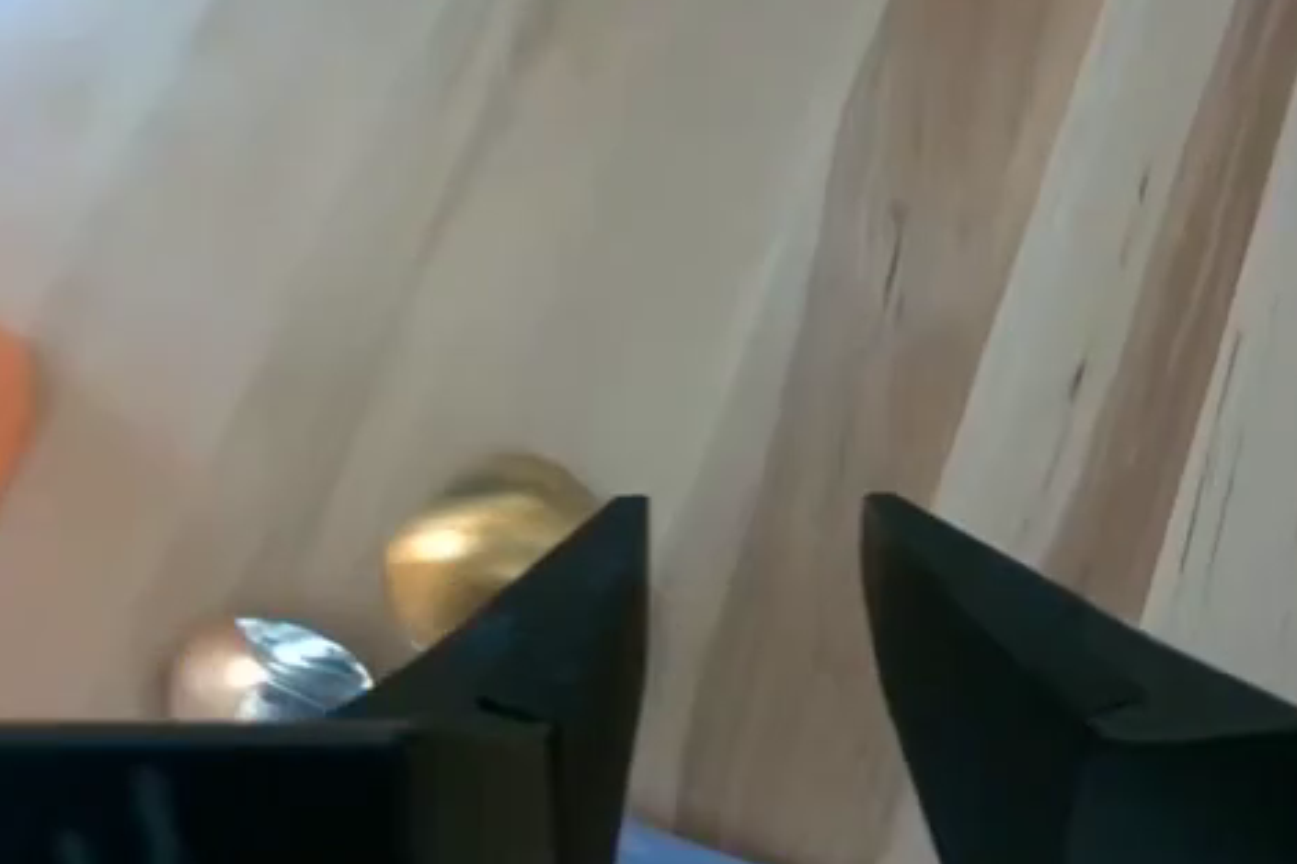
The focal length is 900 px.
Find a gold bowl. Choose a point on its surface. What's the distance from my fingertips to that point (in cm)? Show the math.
Where the fingertips would meet: pixel (764, 539), depth: about 11.0 cm
Gold bowl: pixel (484, 556), depth: about 16.7 cm
Forward = object depth - fingertip depth = 16.7 - 11.0 = 5.7 cm
Right of the fingertips: about -4.7 cm
Down from the fingertips: about 1.3 cm
Distance = sqrt(forward^2 + right^2 + down^2) = sqrt(5.7^2 + (-4.7)^2 + 1.3^2) = 7.5 cm
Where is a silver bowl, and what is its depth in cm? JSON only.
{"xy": [263, 666], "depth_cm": 16.4}
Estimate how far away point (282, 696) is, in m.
0.161
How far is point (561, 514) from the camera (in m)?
0.169
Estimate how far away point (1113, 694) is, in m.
0.061
